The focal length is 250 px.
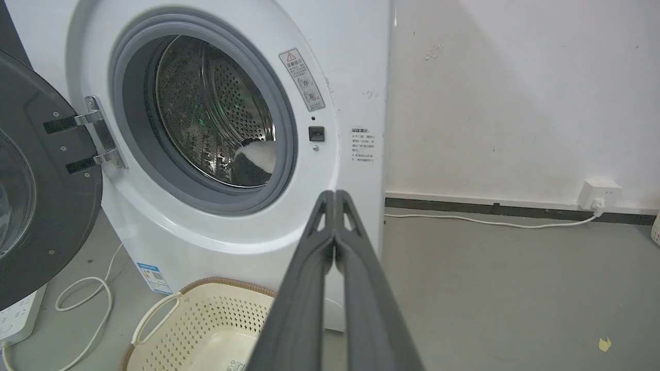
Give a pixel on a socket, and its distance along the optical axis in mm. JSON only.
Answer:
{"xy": [598, 194], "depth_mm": 764}

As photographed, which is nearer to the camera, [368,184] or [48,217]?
[368,184]

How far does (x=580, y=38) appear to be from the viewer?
2.012ft

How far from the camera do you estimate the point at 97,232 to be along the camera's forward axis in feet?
3.188

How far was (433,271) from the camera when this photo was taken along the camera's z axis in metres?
0.721

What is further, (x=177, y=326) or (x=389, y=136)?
(x=389, y=136)

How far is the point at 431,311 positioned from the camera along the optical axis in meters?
0.618

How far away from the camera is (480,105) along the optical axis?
75.0 centimetres

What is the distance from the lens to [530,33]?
63.6cm

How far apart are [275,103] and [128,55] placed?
249 mm

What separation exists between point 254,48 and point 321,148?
0.159 m

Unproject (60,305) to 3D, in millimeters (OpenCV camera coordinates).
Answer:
(-783, 361, 692)

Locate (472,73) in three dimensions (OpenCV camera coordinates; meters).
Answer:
(0.415, -0.314, 0.716)

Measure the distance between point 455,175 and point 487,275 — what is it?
1.100 feet

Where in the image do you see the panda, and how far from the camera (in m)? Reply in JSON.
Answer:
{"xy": [254, 157], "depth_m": 0.630}

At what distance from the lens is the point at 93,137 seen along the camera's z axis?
45.1 cm

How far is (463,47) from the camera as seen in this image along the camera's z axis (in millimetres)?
690

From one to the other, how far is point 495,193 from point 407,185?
0.298 metres

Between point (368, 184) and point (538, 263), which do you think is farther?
point (538, 263)
